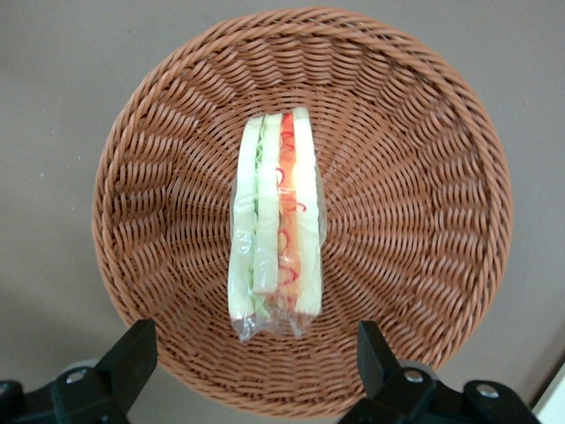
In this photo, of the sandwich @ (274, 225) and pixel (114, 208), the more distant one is pixel (114, 208).
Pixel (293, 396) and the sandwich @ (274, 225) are 16 centimeters apart.
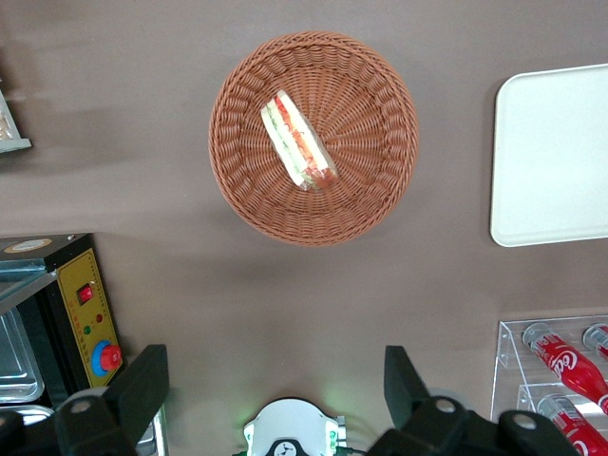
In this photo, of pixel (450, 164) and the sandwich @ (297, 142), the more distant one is pixel (450, 164).
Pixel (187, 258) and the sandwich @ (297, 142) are 30 centimeters apart.
